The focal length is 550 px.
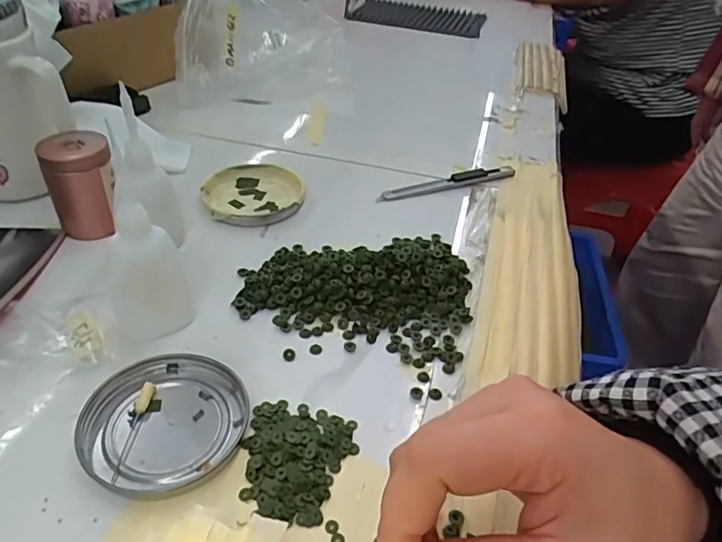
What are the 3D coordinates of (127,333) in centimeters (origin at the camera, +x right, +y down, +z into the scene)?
(-13.4, 3.6, 31.4)

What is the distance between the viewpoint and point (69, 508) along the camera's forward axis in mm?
243

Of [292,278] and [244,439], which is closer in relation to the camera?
[244,439]

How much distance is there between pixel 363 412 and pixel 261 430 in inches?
2.12

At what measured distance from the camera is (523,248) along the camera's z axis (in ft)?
1.318

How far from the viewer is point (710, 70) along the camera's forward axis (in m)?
0.747

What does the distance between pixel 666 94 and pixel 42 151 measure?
1.134 m

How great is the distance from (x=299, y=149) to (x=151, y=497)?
35.6 centimetres

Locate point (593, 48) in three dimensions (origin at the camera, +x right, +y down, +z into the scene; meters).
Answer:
(0.452, -0.434, 1.069)

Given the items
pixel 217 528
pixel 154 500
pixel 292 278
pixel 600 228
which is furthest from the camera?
pixel 600 228

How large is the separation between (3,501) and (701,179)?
0.914 m

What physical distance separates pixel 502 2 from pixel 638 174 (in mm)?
467

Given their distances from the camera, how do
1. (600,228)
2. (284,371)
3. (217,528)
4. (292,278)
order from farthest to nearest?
(600,228)
(292,278)
(284,371)
(217,528)

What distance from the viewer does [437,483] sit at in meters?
0.163

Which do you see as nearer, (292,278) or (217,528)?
(217,528)

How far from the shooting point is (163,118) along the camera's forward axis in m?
0.563

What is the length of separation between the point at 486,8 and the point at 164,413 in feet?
3.804

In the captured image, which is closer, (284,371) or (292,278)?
(284,371)

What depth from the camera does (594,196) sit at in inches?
47.90

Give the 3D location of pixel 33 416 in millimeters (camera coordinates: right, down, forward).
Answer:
(-166, 74, 279)

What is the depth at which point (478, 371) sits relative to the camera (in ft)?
1.030

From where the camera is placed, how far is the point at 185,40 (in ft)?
1.873

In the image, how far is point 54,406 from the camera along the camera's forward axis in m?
0.284
